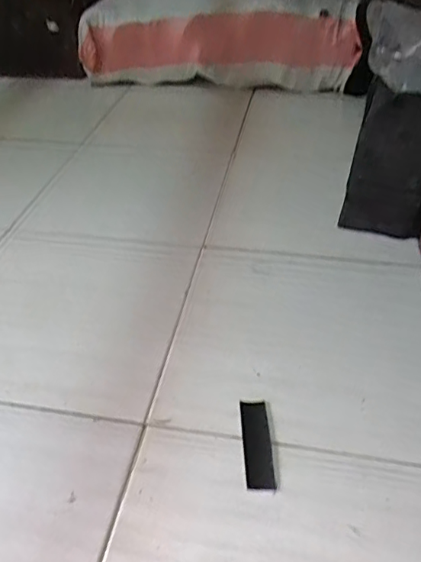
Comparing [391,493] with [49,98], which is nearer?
[391,493]

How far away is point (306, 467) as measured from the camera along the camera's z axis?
2.049 feet

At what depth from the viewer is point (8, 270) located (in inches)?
35.77

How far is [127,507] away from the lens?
1.911 feet

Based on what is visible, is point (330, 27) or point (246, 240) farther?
point (330, 27)

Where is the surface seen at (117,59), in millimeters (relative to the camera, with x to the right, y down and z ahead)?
(-277, -656, 1512)

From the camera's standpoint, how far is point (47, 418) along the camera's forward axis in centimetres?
68.2

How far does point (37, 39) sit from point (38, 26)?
0.136 ft

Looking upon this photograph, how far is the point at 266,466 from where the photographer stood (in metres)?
0.62

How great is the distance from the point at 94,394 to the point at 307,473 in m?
0.30

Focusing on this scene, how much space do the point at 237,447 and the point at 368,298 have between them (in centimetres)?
36.5

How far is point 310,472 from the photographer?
61.9cm

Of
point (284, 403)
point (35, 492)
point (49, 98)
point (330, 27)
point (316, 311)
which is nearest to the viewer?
point (35, 492)

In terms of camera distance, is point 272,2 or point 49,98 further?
point 49,98

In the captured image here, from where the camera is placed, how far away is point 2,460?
2.061ft

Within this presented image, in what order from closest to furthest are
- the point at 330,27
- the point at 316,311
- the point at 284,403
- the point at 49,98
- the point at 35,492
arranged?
the point at 35,492 < the point at 284,403 < the point at 316,311 < the point at 330,27 < the point at 49,98

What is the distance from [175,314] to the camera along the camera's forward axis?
83.2cm

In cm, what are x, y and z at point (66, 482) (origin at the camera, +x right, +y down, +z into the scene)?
(-17.0, 23.7, 60.7)

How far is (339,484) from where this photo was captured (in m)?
0.61

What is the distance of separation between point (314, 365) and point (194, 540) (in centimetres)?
29.6

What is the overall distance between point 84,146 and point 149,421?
863 mm

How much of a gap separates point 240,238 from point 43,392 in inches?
17.73

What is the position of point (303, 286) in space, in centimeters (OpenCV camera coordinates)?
(16.1, 1.0, 89.0)
